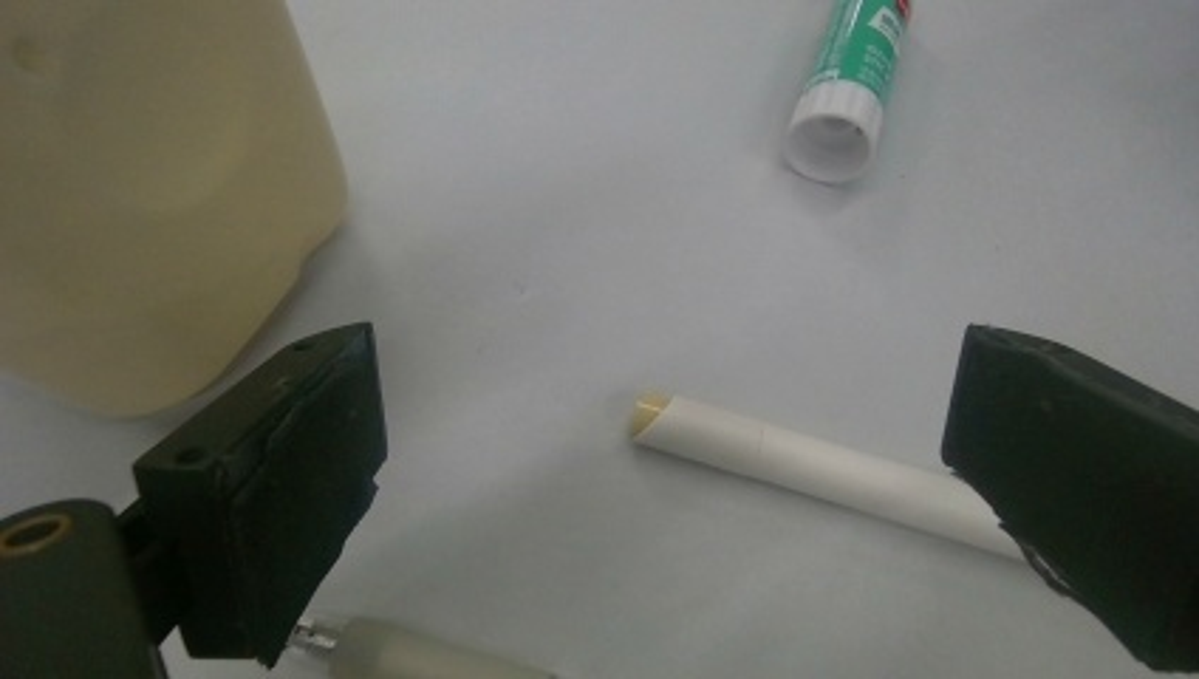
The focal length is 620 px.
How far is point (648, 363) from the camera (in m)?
0.15
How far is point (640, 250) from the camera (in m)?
0.17
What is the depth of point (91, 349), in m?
0.11
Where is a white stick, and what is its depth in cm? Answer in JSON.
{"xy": [821, 465], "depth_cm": 13.4}
